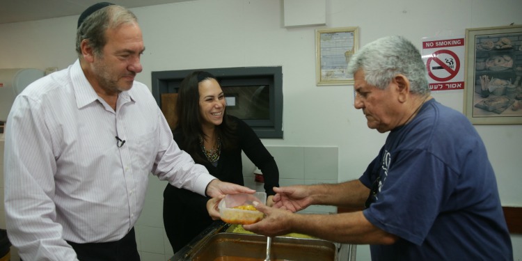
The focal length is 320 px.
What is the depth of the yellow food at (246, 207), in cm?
136.5
